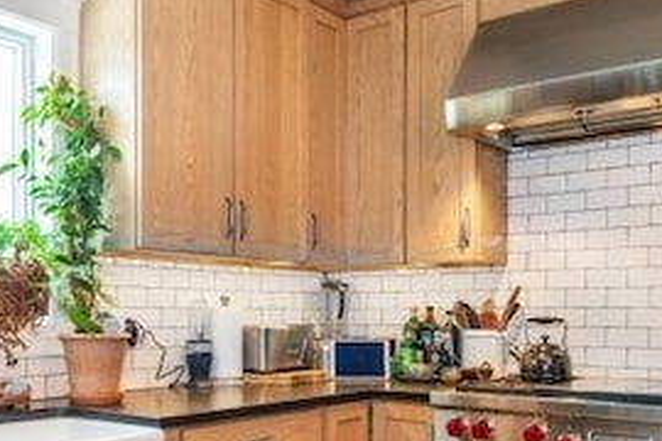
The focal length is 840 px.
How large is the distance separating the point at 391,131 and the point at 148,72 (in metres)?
1.15

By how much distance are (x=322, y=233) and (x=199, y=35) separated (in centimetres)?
98

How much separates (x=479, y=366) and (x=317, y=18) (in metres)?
1.58

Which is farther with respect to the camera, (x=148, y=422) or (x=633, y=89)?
(x=633, y=89)

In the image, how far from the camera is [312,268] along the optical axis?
3702 mm

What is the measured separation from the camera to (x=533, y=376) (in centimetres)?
319

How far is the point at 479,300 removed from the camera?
3.62 m

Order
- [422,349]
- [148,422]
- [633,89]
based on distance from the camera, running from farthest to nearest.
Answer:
[422,349] > [633,89] > [148,422]

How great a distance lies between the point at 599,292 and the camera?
3366mm

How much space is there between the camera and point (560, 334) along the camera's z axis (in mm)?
3428

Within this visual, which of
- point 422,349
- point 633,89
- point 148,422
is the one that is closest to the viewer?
point 148,422

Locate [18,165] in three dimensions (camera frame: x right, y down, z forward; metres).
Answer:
(-1.04, -0.18, 2.74)

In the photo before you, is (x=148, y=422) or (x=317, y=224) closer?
(x=148, y=422)

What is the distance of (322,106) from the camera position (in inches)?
143

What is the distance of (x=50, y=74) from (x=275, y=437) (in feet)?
4.74

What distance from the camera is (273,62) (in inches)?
133

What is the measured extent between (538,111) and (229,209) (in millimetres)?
1121

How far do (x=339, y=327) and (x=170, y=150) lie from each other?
4.69 ft

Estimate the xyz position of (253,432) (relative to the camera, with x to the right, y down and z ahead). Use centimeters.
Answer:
(-24, 66, 254)

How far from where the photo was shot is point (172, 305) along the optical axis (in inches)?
127

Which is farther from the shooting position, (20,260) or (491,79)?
(491,79)

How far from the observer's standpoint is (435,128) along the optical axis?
3500 mm

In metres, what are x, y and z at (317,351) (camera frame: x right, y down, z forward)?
(-0.06, 0.58, 3.66)
